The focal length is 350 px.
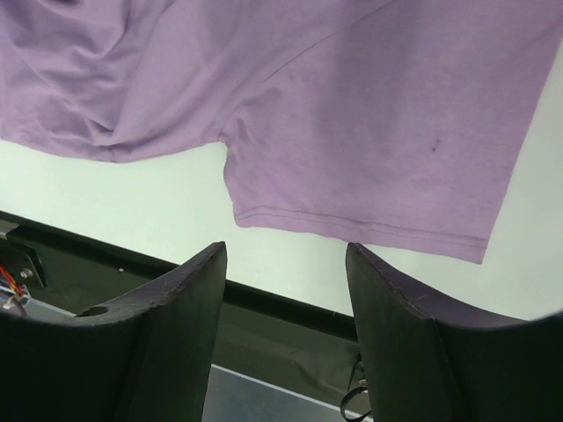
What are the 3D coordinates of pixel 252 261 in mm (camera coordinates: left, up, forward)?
(36, -47, 336)

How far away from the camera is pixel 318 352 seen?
14.60 inches

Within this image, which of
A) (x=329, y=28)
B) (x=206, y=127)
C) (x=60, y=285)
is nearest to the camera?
(x=329, y=28)

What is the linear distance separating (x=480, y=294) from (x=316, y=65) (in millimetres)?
228

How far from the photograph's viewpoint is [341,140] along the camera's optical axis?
24.5cm

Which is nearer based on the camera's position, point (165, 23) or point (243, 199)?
point (165, 23)

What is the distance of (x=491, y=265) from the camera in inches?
10.29

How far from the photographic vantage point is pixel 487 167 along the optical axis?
0.225 m

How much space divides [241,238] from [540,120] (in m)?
0.250

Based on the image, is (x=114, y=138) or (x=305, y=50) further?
(x=114, y=138)

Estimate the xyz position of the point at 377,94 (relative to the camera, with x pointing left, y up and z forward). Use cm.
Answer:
(-6.1, 8.1, 22.2)

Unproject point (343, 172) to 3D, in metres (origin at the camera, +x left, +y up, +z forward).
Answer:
(-0.043, 0.033, 0.258)

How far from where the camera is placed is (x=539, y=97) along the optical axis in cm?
19.7

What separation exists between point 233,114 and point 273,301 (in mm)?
199

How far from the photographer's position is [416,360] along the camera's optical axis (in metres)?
0.072

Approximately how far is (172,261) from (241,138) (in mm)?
181

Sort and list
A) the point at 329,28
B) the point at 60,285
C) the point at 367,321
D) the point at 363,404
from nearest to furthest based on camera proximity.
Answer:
the point at 367,321, the point at 329,28, the point at 363,404, the point at 60,285

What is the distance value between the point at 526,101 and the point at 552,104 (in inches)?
0.57

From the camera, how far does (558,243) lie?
237 millimetres

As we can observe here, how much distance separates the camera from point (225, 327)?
0.399m

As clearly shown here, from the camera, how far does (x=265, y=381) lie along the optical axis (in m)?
0.429

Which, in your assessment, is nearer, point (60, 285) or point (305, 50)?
point (305, 50)

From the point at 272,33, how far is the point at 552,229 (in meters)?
0.239
